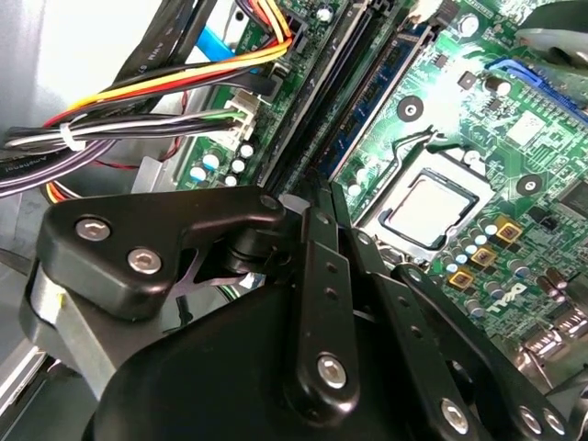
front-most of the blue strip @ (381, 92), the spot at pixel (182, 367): The spot at pixel (182, 367).
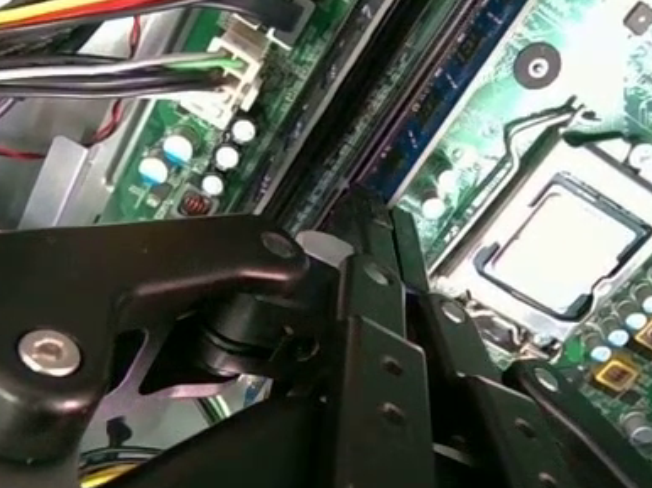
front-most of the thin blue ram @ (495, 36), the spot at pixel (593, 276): The thin blue ram @ (495, 36).
